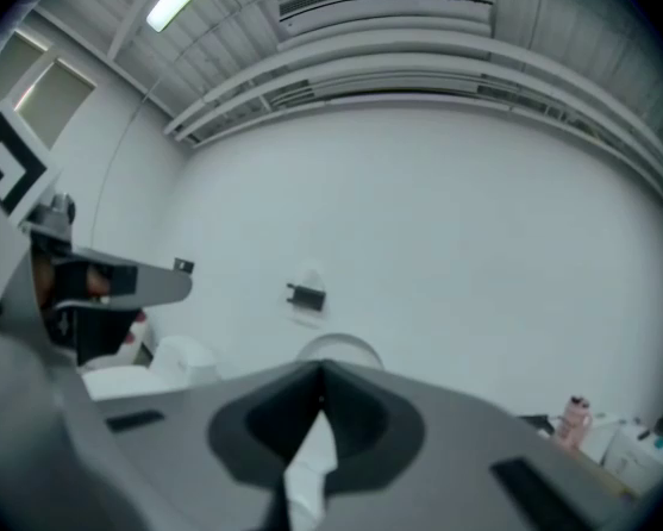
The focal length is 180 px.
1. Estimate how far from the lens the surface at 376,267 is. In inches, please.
31.8
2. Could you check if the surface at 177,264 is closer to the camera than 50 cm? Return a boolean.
False
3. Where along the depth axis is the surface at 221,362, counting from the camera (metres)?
0.911
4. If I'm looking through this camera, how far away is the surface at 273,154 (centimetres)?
124.9
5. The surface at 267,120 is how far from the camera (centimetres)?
143.6
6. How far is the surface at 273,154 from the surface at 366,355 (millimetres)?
1484
